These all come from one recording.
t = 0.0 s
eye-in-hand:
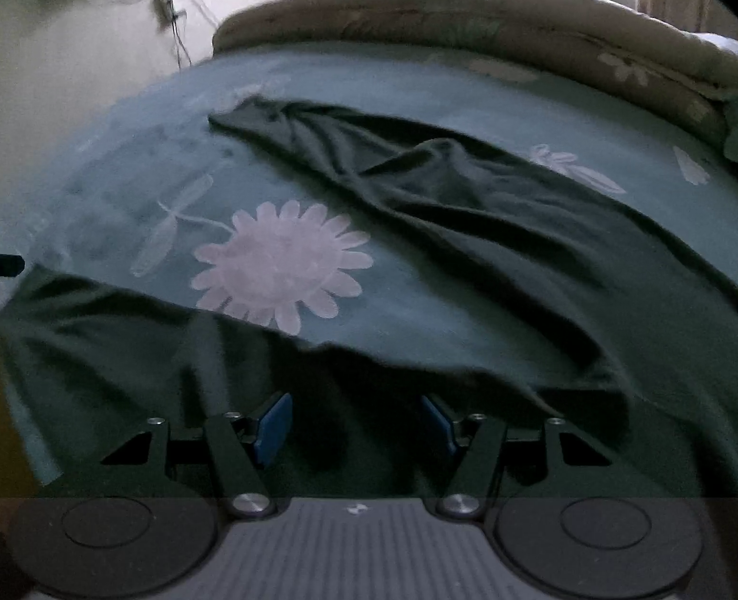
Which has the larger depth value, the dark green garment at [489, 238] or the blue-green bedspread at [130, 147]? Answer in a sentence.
The blue-green bedspread is more distant.
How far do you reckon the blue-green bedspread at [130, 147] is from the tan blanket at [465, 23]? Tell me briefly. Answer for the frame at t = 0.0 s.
About 30.3 inches apart.
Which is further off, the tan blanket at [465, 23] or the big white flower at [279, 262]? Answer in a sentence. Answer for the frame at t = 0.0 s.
I think the tan blanket.
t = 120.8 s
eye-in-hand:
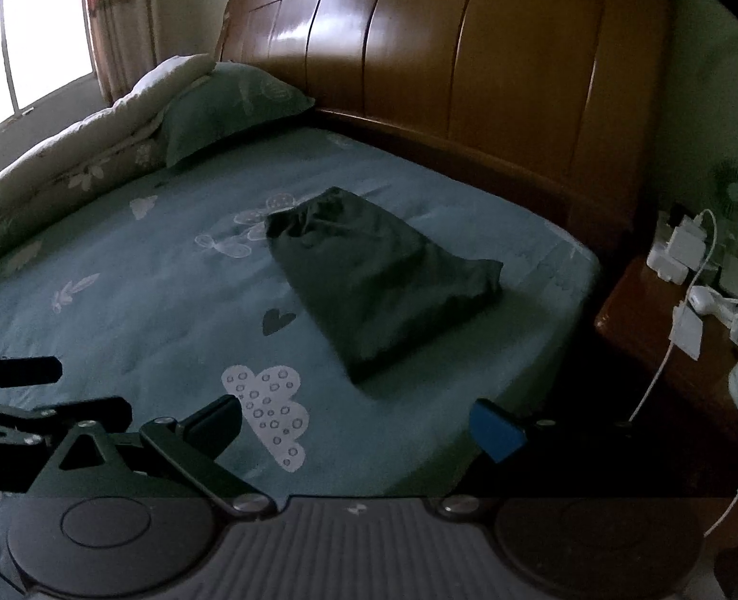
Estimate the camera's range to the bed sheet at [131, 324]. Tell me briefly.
Estimated at 15.4 inches.
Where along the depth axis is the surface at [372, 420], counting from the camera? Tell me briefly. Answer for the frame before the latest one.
6.7 inches.
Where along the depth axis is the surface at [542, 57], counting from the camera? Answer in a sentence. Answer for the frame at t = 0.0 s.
The camera is 22.7 inches from the surface at [542, 57].
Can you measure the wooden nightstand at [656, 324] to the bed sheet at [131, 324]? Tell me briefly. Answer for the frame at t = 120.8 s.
Looks like 26.3 inches.
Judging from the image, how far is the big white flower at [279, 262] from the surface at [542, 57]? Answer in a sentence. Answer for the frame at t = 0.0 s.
I'd say 29.6 inches.
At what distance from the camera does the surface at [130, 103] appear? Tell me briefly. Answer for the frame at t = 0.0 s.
Depth: 29.0 inches.
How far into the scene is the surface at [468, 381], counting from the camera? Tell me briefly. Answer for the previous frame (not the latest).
Around 7.0 inches.
